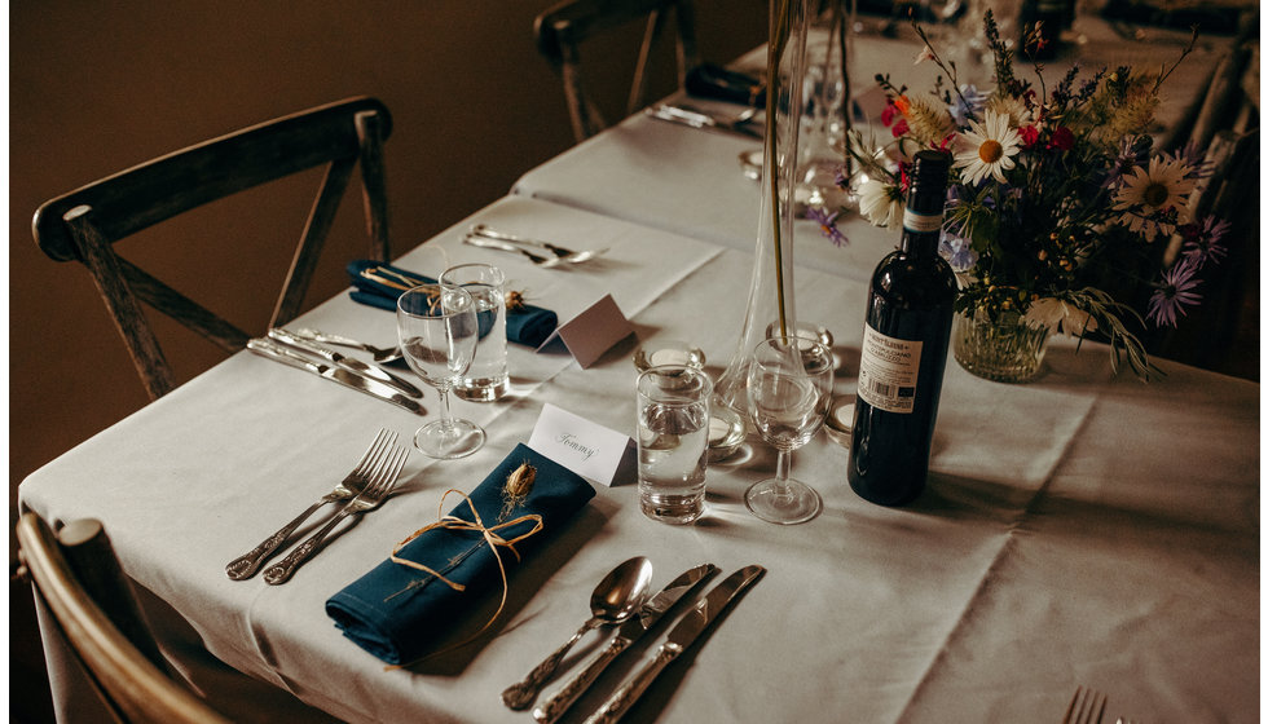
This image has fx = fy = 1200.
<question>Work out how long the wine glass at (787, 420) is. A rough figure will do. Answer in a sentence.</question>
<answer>That's around 145 mm.</answer>
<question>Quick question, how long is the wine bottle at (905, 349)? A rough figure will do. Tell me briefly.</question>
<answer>Around 265 mm, longest side.</answer>
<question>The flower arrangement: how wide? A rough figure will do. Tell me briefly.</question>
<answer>Best guess: 312 mm.</answer>
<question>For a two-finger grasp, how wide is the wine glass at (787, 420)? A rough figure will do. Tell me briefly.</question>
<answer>57 mm wide.</answer>
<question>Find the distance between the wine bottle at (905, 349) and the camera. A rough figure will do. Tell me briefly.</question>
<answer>Looks like 881 mm.</answer>
